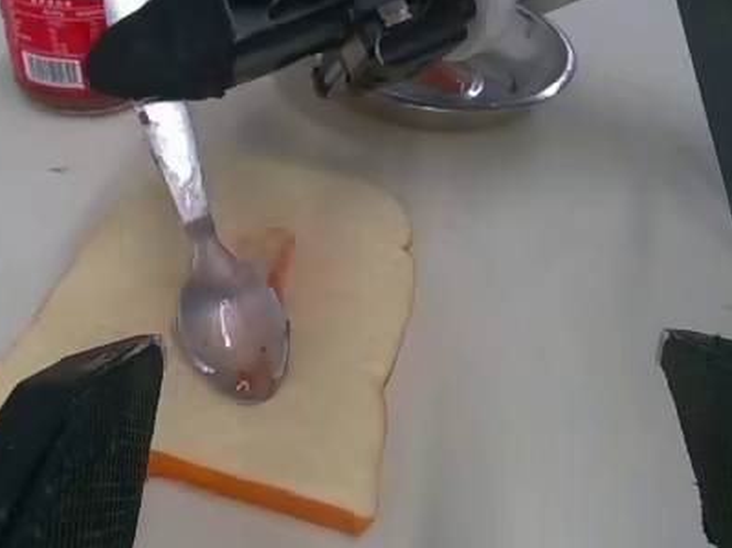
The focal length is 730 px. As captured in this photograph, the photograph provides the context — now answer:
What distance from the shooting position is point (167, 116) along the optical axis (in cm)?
19.9

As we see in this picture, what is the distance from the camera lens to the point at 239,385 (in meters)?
0.19

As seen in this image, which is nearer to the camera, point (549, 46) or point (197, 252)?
point (197, 252)

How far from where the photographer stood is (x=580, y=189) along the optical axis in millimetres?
302

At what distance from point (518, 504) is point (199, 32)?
0.15 m

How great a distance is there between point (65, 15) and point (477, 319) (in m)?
0.19

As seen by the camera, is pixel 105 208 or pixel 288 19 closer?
pixel 288 19

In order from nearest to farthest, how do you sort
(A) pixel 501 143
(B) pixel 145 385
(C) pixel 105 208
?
(B) pixel 145 385 < (C) pixel 105 208 < (A) pixel 501 143

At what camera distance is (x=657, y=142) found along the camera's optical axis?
1.105ft

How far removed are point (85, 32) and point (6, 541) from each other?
255 millimetres

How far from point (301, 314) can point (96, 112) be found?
150mm

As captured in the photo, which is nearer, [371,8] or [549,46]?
[371,8]

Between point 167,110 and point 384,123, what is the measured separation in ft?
0.45

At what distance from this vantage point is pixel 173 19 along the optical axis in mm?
189

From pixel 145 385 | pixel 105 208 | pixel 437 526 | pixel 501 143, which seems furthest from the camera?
pixel 501 143

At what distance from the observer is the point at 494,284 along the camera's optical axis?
255mm

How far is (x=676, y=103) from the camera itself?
14.37 inches

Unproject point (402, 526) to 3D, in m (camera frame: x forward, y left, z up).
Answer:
(0.185, -0.009, -0.065)

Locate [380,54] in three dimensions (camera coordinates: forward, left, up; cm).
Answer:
(20.9, -0.4, 6.3)

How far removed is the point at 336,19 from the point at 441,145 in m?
0.12

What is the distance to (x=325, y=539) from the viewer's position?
179 mm

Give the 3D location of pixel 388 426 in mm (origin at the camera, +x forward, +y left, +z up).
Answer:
(207, -6, -44)

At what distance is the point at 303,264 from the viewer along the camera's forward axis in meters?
0.23
